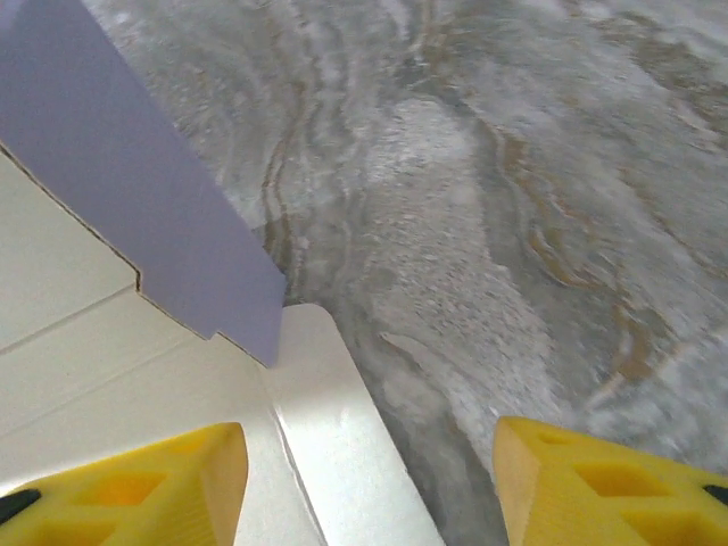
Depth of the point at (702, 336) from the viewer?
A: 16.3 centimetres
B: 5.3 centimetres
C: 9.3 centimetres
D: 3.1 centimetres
A: 16.3 centimetres
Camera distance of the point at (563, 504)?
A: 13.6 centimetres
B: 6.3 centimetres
B: 6.3 centimetres
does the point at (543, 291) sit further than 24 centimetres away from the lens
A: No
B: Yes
A: No
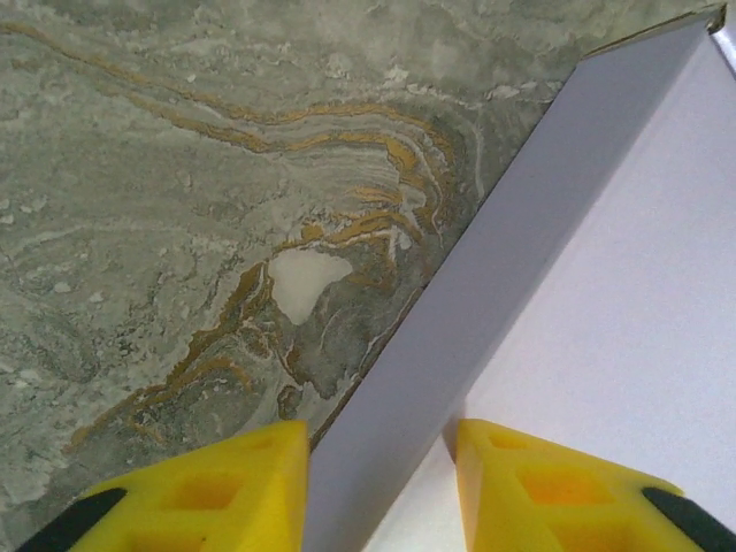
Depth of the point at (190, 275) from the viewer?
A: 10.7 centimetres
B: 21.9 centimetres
A: 10.7 centimetres
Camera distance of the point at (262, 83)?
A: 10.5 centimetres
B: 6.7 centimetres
A: 10.5 centimetres
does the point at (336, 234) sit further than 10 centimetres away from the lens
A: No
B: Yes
B: Yes
